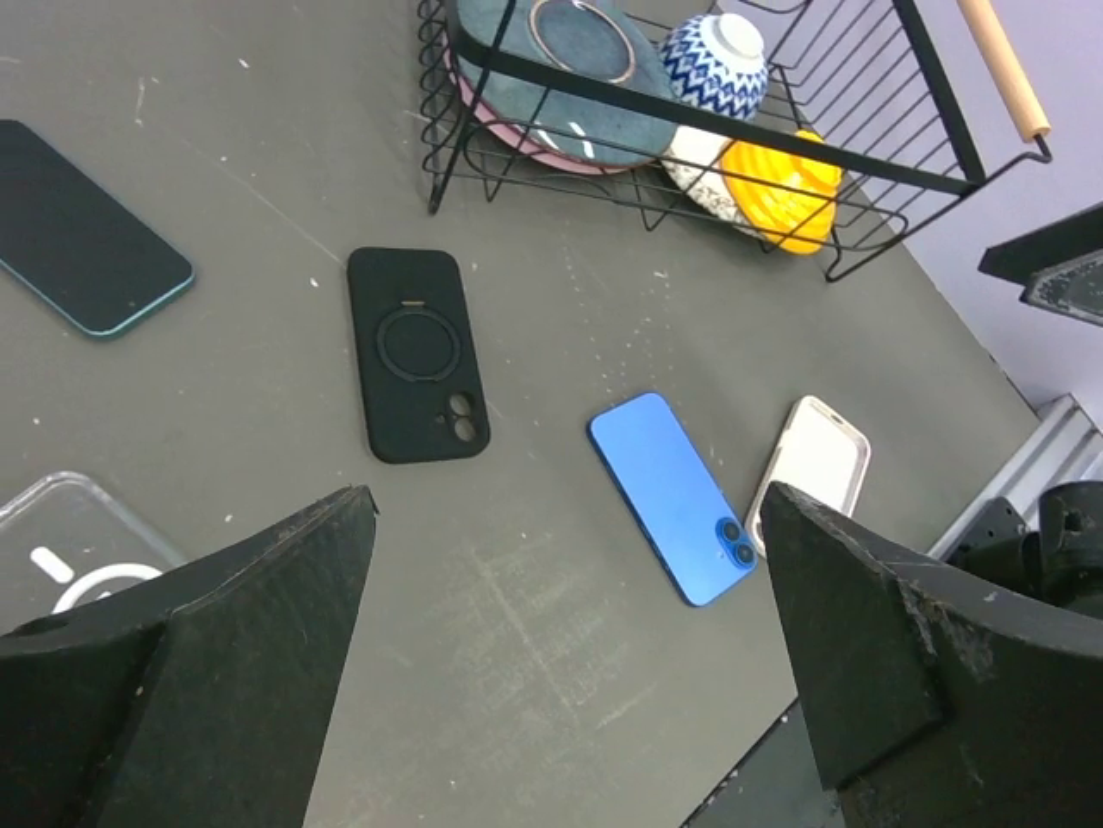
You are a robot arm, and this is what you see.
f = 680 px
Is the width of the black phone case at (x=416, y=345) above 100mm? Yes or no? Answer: no
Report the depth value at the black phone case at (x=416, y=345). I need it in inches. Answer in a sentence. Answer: The black phone case at (x=416, y=345) appears at a camera distance of 17in.
